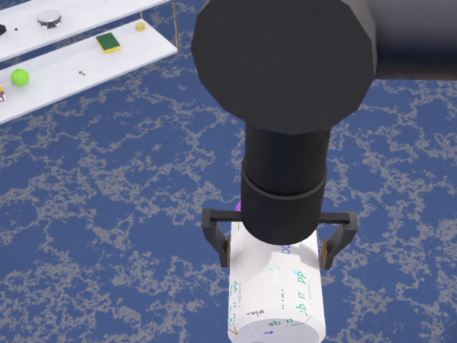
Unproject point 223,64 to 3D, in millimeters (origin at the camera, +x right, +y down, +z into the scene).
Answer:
(-3, -62, 328)

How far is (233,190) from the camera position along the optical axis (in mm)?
1843

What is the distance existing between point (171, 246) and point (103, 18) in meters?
0.939

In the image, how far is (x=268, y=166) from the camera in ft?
1.357

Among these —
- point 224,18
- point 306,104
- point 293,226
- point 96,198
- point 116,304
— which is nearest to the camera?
point 224,18

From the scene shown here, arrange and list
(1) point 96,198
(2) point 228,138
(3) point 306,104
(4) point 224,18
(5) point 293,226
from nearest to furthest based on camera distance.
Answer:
(4) point 224,18 → (3) point 306,104 → (5) point 293,226 → (1) point 96,198 → (2) point 228,138

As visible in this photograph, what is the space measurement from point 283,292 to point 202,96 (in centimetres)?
174.5

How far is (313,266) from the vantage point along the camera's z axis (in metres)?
0.530

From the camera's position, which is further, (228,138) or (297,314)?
(228,138)

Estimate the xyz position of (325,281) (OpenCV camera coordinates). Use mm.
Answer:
(273, 312, 1598)

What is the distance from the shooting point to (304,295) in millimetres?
497

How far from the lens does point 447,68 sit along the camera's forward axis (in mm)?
312

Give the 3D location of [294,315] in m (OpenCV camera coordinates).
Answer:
(0.056, 0.123, 0.482)

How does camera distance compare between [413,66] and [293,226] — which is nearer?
[413,66]

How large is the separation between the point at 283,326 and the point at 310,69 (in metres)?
0.261

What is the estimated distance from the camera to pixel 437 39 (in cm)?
29.9

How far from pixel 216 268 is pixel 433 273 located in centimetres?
62.0

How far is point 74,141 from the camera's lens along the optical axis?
2.015 metres

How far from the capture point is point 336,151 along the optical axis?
6.436 ft

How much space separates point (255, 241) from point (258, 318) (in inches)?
3.06

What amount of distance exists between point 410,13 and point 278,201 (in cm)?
18.2

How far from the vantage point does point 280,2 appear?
0.949 ft

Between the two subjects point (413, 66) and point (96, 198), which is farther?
point (96, 198)
